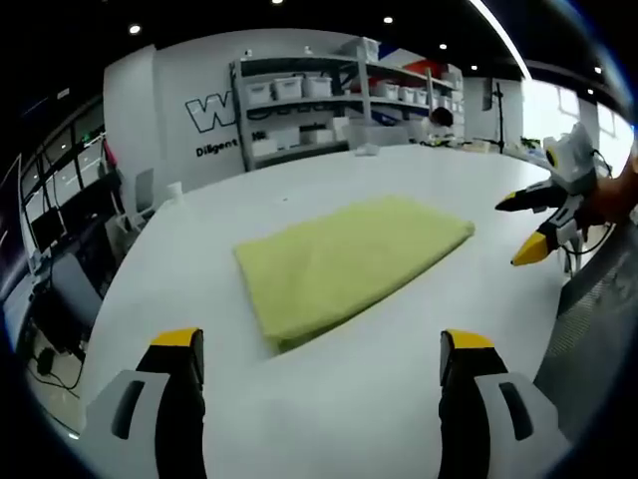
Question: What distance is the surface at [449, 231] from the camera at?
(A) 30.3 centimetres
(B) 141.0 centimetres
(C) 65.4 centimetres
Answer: A

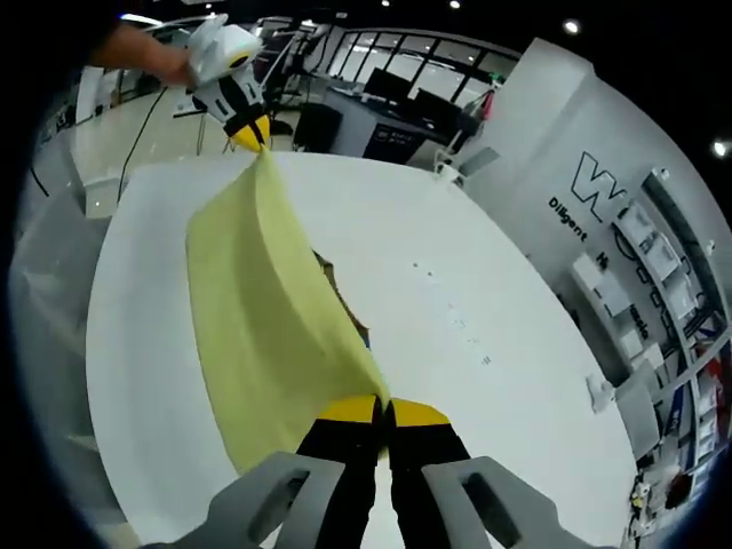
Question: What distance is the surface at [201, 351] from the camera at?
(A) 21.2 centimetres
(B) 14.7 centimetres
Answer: A

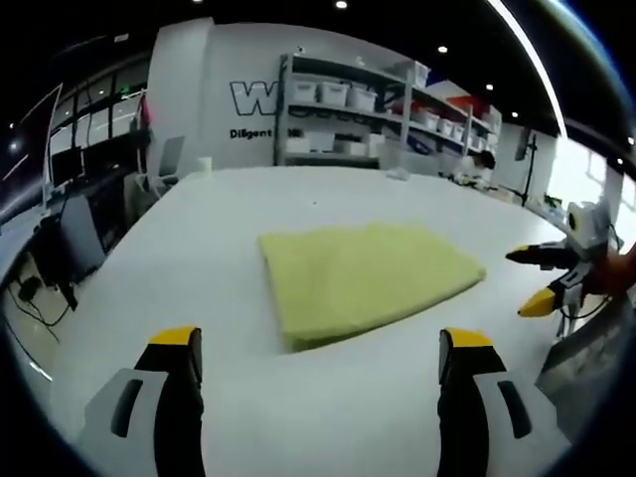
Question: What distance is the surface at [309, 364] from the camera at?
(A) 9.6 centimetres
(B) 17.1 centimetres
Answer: B

